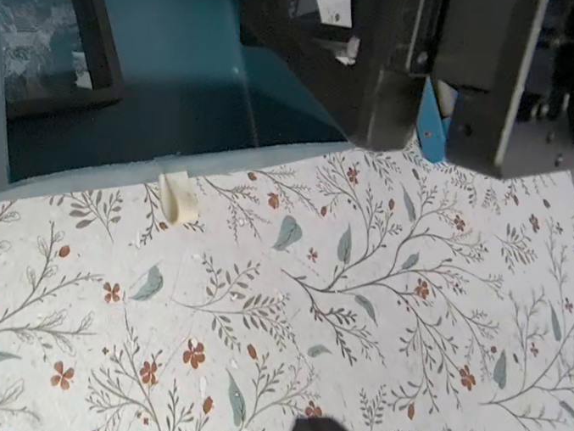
**What distance separates the spot at column 421, row 306 from the camera? No need to be exact. Spell it out.**
five hundred thirty-seven millimetres

**Give me the range from the camera to the spot at column 319, row 300. No need to be exact. Spell it out.**
four hundred fifty-six millimetres

**Quick sanity check: the spot at column 409, row 199 more than 1000 millimetres out from the camera?**
no

**Tell me the distance between the spot at column 452, row 409 and the spot at column 57, row 52. No need to be exact. Spell it out.**
four hundred nineteen millimetres

**How far into the scene is the spot at column 494, row 100, counting from the camera? No need to be exact. Spell it out.**
one hundred sixty-nine millimetres

**Quick one: the spot at column 57, row 52 nearer the lens than the spot at column 452, row 409?**
yes

**How far is the spot at column 242, row 210 from me, looking through this camera? No need to be exact. Spell it out.**
four hundred nineteen millimetres

**What is the true 3D distance from the spot at column 319, row 300 to the spot at column 421, row 306? No need to be exact. Spell it out.**
one hundred fourteen millimetres

